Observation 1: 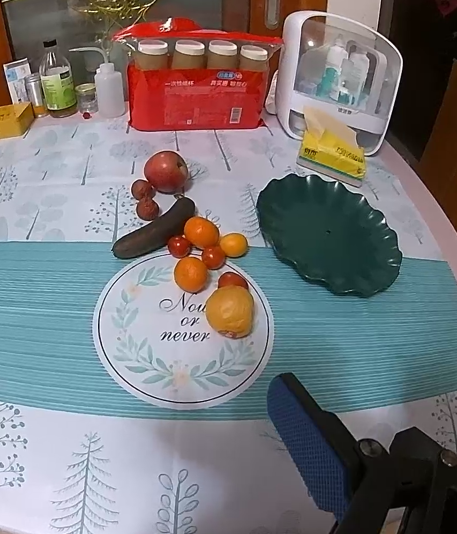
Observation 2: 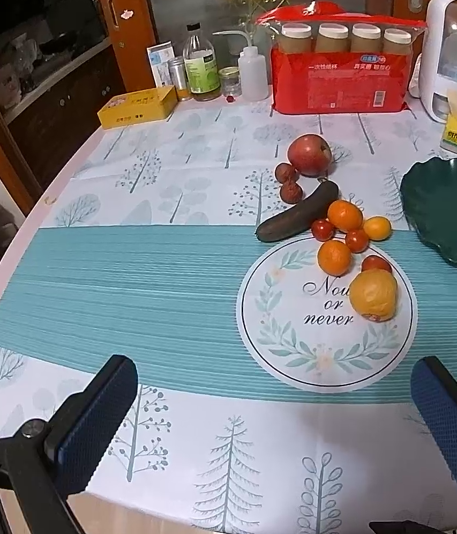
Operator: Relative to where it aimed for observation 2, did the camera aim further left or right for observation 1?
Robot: right
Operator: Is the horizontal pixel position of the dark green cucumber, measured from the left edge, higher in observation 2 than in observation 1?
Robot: yes
